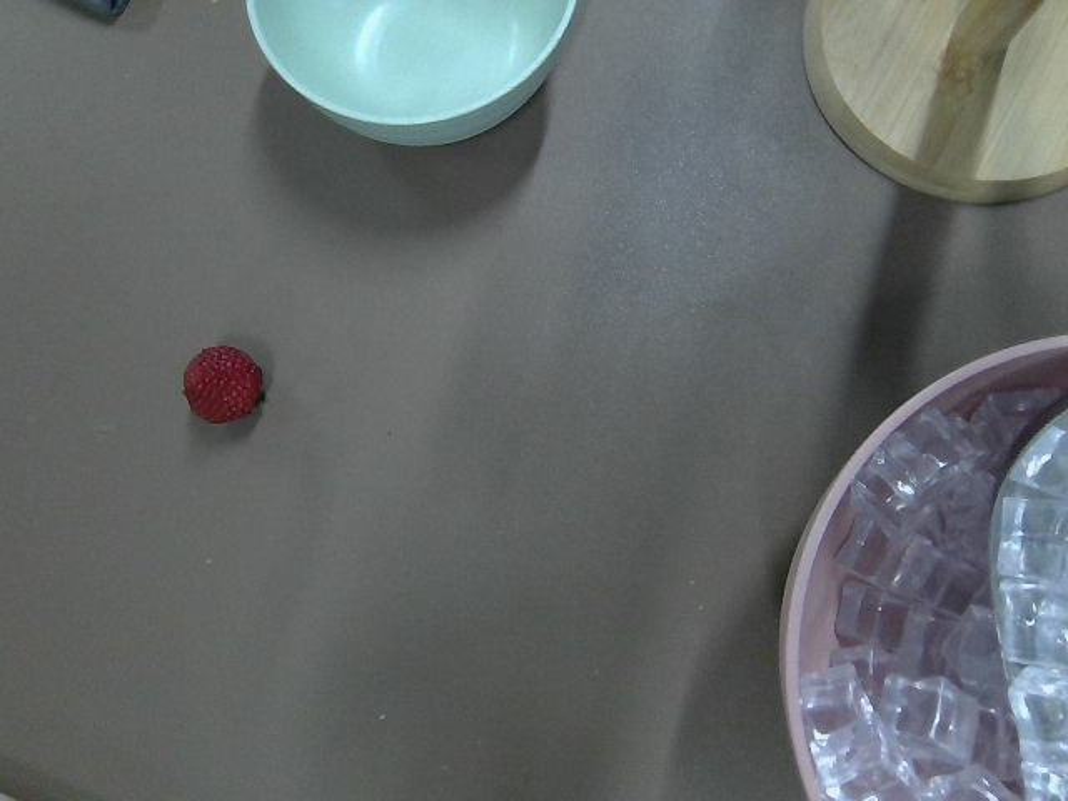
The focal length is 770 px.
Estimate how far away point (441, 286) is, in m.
0.34
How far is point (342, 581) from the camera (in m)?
0.32
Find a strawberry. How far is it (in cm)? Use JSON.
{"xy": [224, 379], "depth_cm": 30.9}
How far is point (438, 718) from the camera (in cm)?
30.8
